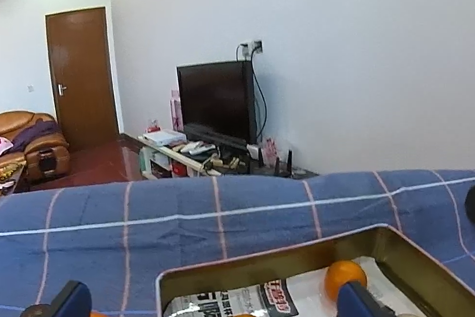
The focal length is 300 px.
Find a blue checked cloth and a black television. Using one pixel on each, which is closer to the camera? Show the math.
Blue checked cloth: at (9, 253), depth ≈ 26.9 cm
Black television: at (217, 93), depth ≈ 164.8 cm
Compare the depths: 26.9 < 164.8
Closer to the camera: blue checked cloth
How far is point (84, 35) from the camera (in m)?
3.465
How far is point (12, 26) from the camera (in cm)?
285.7
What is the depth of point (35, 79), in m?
3.296
